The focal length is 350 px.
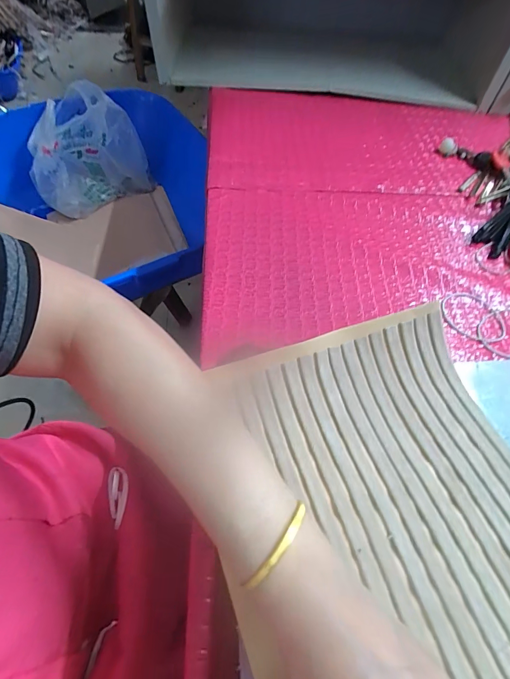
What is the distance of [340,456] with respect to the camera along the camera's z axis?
258 millimetres

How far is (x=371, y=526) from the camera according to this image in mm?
234

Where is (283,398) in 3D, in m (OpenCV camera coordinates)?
(0.021, 0.044, 0.265)

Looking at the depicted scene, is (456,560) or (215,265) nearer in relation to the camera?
(456,560)

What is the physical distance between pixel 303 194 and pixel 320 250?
0.352 feet

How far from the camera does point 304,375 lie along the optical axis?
270 millimetres

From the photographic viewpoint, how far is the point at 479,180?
1.649 feet

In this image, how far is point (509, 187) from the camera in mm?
481

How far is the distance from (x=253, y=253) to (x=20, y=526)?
1.146 feet

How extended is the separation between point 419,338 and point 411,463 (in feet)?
0.322

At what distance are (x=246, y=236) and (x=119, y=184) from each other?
0.659m

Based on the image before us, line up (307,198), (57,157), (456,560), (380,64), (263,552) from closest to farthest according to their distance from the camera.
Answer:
(263,552) → (456,560) → (307,198) → (380,64) → (57,157)

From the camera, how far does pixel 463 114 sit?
588 mm

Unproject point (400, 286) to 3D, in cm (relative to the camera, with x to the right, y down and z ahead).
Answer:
(16.5, -6.1, 40.2)

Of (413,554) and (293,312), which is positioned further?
(293,312)

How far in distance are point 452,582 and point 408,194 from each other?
1.463ft

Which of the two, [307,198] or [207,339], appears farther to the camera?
[307,198]

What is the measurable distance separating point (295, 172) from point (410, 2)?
36.5 centimetres

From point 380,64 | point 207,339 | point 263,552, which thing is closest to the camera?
point 263,552

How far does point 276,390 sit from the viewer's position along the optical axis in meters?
0.265

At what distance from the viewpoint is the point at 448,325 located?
0.371 meters

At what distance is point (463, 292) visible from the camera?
399 millimetres

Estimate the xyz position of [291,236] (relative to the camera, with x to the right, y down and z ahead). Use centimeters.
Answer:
(4.6, -12.9, 44.0)
